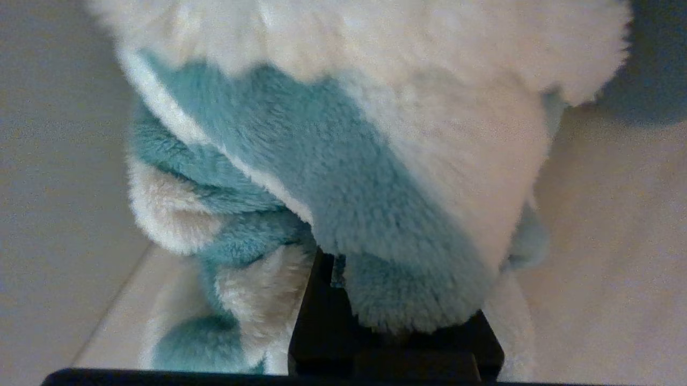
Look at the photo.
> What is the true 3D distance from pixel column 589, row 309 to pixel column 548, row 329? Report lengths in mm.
17 mm.
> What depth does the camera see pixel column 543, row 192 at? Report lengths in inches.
5.5 in.
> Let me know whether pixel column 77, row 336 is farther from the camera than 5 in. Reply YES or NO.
YES.
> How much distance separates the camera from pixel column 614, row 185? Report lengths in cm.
13.4 cm.
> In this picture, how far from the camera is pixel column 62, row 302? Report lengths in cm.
14.9 cm.
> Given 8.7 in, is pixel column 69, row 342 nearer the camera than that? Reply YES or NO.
YES.
